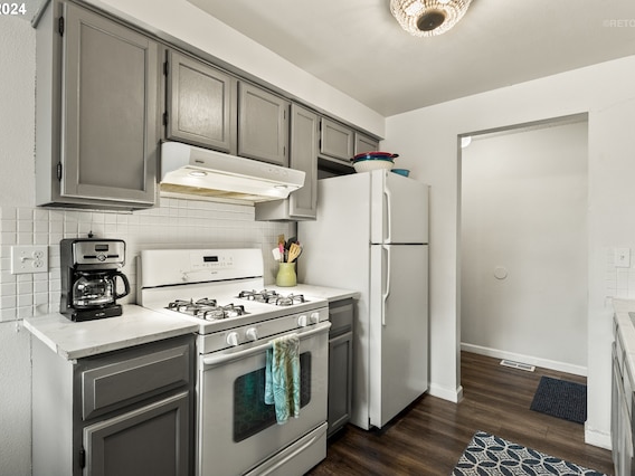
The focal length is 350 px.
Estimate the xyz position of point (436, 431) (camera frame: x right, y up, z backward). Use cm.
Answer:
(79, -128, -230)

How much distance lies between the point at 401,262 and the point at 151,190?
162 centimetres

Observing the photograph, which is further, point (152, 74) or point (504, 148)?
point (504, 148)

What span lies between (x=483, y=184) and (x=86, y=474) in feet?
12.9

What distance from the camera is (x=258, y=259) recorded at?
2.44 m

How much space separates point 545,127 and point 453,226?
1.63 metres

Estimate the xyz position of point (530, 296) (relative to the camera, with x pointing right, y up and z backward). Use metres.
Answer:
(2.17, -0.60, -3.51)

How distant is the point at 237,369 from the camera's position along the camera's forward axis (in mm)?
1576

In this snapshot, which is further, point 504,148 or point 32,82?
point 504,148

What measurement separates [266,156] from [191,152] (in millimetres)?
656

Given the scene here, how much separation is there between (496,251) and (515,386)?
137 centimetres

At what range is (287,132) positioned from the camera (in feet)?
7.69

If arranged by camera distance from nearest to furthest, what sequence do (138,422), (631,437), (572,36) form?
(631,437), (138,422), (572,36)

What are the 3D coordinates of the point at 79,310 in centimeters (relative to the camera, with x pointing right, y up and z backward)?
(-99, -30, -153)

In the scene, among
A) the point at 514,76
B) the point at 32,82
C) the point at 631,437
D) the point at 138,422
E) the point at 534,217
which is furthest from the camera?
the point at 534,217

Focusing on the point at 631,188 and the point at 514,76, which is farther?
the point at 514,76

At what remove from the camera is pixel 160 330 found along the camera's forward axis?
54.2 inches

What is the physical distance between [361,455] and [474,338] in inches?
92.1

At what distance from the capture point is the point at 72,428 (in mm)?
1163

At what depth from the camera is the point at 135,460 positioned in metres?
1.29

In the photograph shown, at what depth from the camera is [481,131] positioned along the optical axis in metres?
2.68

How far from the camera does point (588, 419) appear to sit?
2.16m

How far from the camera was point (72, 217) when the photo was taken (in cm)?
172
